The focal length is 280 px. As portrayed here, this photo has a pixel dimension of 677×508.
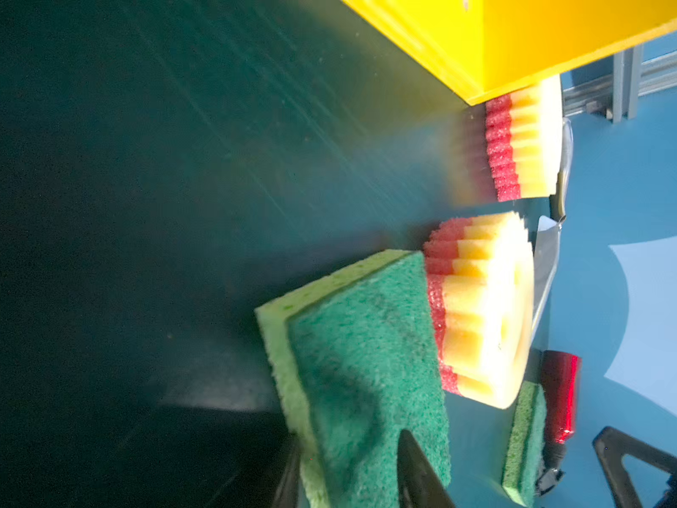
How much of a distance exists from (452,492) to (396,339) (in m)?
0.167

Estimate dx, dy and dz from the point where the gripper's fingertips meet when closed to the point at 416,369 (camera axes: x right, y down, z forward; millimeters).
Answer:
(28, -18, 16)

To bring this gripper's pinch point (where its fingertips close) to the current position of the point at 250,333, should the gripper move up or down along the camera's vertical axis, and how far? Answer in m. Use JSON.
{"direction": "up", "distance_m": 0.037}

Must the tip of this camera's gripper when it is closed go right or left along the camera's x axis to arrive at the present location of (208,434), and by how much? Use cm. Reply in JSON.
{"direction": "left", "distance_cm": 3.7}

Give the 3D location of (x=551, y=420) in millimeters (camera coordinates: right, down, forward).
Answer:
(299, 218, 372)

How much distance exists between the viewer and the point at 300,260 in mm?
97

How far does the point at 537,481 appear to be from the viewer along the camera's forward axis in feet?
1.122

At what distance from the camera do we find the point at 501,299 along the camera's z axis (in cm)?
13.0

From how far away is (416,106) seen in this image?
5.96 inches

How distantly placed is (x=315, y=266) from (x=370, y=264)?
20 mm

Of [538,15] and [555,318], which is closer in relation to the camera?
[538,15]

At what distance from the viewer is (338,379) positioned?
7.8 cm

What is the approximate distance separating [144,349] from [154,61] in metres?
0.061

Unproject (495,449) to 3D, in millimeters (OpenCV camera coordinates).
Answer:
(153, 177, 256)

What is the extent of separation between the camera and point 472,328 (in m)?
0.120

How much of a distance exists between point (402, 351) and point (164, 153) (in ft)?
0.291

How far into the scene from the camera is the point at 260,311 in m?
0.082

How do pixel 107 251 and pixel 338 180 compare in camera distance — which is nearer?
pixel 107 251

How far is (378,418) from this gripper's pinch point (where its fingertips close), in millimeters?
14

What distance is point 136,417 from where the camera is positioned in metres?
0.063

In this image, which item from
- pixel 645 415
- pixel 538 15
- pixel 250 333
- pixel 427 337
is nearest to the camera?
pixel 250 333

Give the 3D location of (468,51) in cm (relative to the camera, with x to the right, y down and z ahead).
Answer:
(7.4, -10.5, 16.8)

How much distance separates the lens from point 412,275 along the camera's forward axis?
107mm

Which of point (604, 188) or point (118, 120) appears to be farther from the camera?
point (604, 188)

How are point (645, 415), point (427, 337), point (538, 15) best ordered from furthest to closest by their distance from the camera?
point (645, 415), point (538, 15), point (427, 337)

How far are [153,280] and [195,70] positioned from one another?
4.9cm

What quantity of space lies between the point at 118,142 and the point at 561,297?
650mm
